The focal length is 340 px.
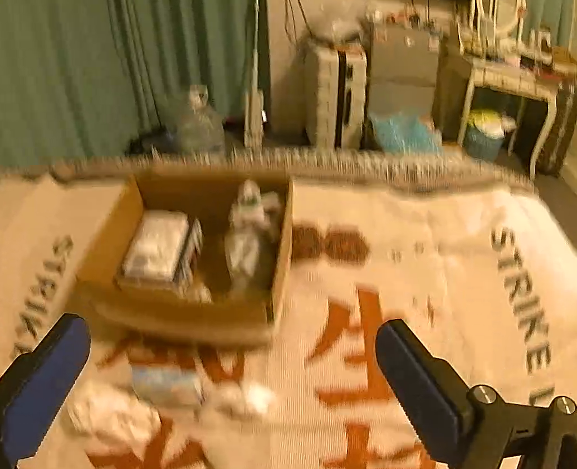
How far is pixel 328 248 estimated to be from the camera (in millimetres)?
492

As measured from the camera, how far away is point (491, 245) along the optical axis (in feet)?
1.542

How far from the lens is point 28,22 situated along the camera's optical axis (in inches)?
34.04

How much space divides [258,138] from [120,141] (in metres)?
0.852

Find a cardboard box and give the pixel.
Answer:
(179, 318)

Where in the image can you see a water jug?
(199,126)

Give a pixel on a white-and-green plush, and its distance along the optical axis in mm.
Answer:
(249,235), 417 mm

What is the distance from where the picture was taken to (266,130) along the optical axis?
7.254ft

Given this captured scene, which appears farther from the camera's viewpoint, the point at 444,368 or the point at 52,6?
the point at 52,6

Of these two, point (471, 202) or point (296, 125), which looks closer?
point (471, 202)

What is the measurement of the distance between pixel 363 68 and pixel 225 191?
144.4cm

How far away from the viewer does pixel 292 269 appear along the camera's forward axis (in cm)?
46.6

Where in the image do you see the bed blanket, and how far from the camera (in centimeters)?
[430, 268], 46.9 centimeters

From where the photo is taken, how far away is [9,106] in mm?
887

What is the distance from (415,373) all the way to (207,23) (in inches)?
85.71

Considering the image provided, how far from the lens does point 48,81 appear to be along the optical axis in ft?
3.566

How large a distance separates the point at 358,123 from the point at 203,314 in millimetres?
1663

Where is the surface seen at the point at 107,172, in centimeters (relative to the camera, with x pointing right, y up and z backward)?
(-35.0, 12.1, -59.4)

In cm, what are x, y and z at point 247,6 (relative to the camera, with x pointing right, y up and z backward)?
(-19.9, 136.8, -174.0)

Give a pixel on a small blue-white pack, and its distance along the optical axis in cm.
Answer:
[168,385], 30.4 cm

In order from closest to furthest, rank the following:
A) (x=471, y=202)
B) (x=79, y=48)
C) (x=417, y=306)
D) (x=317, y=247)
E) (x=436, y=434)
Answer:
(x=436, y=434) → (x=417, y=306) → (x=317, y=247) → (x=471, y=202) → (x=79, y=48)

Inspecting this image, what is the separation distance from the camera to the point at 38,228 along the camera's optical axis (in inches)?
19.15

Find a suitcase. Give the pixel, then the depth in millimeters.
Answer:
(335,95), 1668 millimeters
